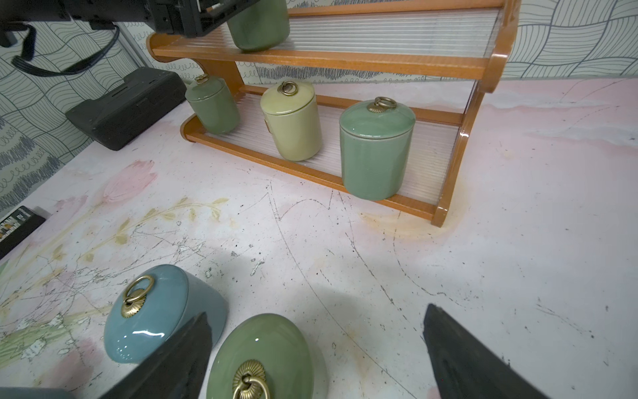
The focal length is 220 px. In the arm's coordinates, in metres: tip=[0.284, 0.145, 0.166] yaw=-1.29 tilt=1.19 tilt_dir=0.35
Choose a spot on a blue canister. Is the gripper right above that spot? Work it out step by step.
Blue canister: pixel (167, 295)
Going straight down, the gripper lands at: (344, 367)
Gap right in the picture ~ -0.143 m
Gap up in the picture ~ 0.040 m
Picture right, in the arm's axes = (cos(yaw), sin(yaw)) = (cos(-1.29), sin(-1.29)) = (0.277, -0.961)
Picture up, in the arm's axes = (-sin(yaw), cos(yaw)) = (0.961, 0.277)
Move = gap right * picture right + gap up * picture up = -0.143 * (0.277, -0.961) + 0.040 * (0.961, 0.277) = (-0.001, 0.149) m
New position = tip + move = (0.284, 0.145) + (-0.001, 0.149) = (0.283, 0.294) m
Length of the move = sqrt((-0.001)**2 + 0.149**2) = 0.149 m
Lined up (within 0.02 m)? 0.149 >= 0.02, so no
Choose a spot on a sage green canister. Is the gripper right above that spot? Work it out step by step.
Sage green canister: pixel (260, 27)
Going straight down, the gripper lands at: (344, 367)
Gap right in the picture ~ -0.060 m
Gap up in the picture ~ 0.275 m
Picture right, in the arm's axes = (cos(yaw), sin(yaw)) = (cos(-1.29), sin(-1.29)) = (0.277, -0.961)
Picture up, in the arm's axes = (-sin(yaw), cos(yaw)) = (0.961, 0.277)
Move = gap right * picture right + gap up * picture up = -0.060 * (0.277, -0.961) + 0.275 * (0.961, 0.277) = (0.248, 0.134) m
New position = tip + move = (0.284, 0.145) + (0.248, 0.134) = (0.532, 0.279) m
Length of the move = sqrt(0.248**2 + 0.134**2) = 0.282 m
Lined up (within 0.02 m)? 0.282 >= 0.02, so no
